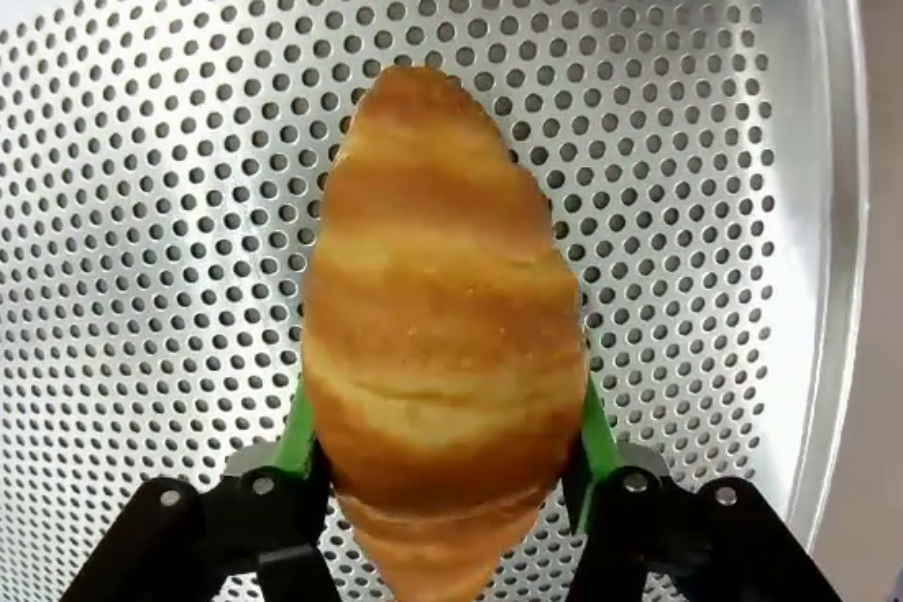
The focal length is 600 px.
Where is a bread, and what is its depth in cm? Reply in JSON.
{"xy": [444, 351], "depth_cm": 10.4}
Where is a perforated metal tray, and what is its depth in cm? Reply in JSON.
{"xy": [145, 72], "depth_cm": 14.9}
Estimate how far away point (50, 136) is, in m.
0.15
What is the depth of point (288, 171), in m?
0.16
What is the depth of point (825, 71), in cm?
14.9
